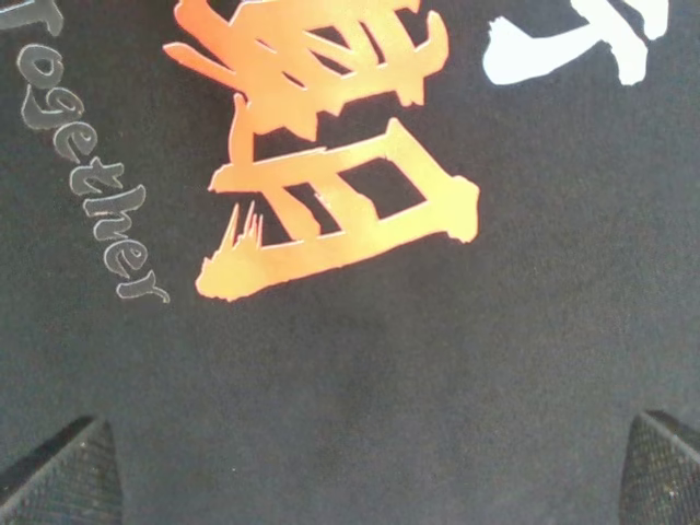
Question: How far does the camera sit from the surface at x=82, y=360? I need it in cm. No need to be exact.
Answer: 19 cm

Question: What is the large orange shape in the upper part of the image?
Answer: It is a written character in a bold brush-stroke style.

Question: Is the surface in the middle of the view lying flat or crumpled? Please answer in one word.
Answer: Flat

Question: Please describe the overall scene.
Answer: A dark, fabric-like surface fills the view and bears a large orange brush-style character, with part of a white one at the upper right. Thinly outlined lettering that reads "Together" runs down the left side. The textured tips of the gripper are visible at the lower left and lower right corners.

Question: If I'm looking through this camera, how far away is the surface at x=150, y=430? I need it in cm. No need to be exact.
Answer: 19 cm

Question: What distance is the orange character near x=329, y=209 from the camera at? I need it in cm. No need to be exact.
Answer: 17 cm

